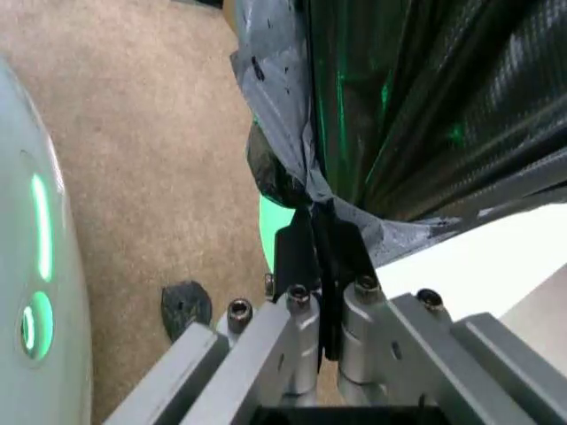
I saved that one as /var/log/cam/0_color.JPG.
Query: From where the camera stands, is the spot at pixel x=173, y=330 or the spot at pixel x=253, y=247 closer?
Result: the spot at pixel x=173, y=330
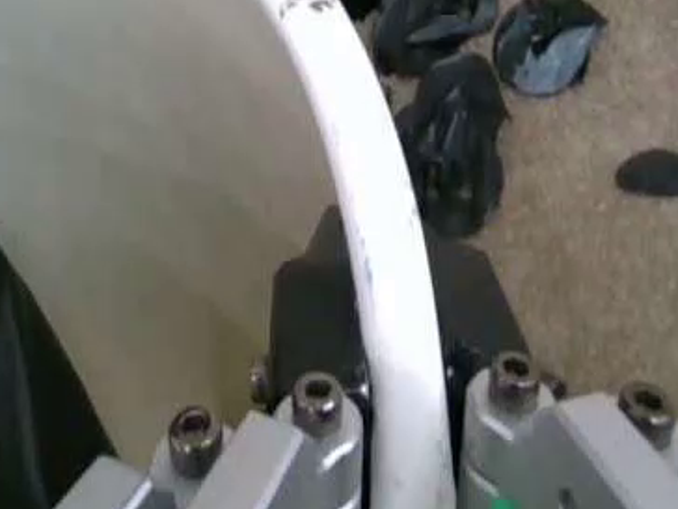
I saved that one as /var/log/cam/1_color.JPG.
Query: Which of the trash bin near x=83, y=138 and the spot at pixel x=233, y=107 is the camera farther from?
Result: the trash bin near x=83, y=138
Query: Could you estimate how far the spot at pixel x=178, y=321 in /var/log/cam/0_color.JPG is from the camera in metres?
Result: about 0.353 m
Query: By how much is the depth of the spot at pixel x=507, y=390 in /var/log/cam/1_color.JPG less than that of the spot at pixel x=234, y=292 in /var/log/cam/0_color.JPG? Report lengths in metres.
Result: 0.322 m
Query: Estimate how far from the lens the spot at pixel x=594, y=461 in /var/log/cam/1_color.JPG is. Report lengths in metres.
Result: about 0.075 m
